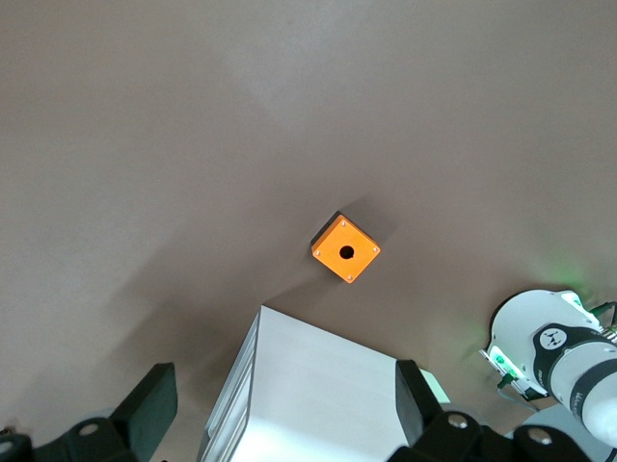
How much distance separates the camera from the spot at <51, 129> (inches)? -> 21.5
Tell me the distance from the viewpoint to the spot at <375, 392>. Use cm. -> 54.0
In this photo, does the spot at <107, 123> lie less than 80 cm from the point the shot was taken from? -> Yes.
